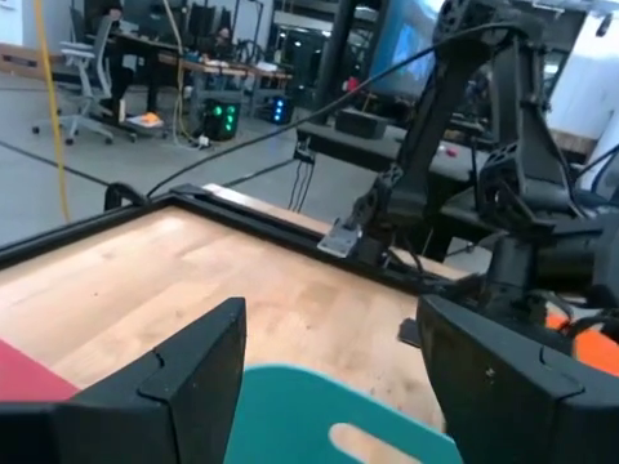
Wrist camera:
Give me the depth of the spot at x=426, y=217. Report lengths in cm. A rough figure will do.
approx. 98 cm
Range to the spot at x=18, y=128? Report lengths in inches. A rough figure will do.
approx. 148 in
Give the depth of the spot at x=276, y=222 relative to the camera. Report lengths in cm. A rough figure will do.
approx. 76 cm
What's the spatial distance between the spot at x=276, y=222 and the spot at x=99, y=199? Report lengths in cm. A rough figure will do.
approx. 251 cm
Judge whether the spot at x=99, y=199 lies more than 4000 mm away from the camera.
nope
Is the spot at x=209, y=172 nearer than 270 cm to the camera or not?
nope
